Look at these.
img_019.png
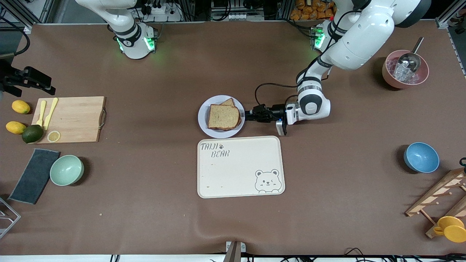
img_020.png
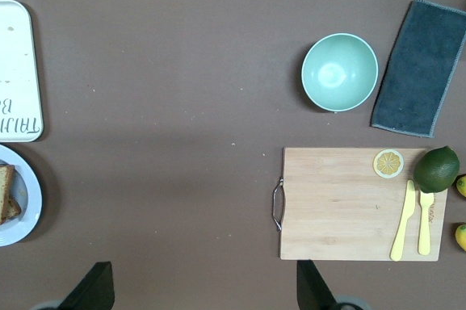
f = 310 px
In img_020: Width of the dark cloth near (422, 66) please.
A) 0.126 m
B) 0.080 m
A)
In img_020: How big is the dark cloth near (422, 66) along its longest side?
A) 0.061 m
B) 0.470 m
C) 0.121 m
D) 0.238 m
D)
